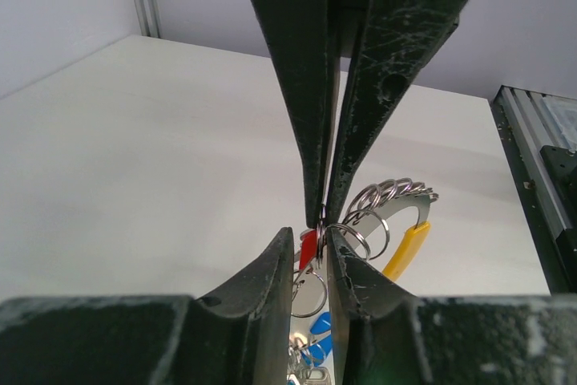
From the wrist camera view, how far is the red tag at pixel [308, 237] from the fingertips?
0.010 m
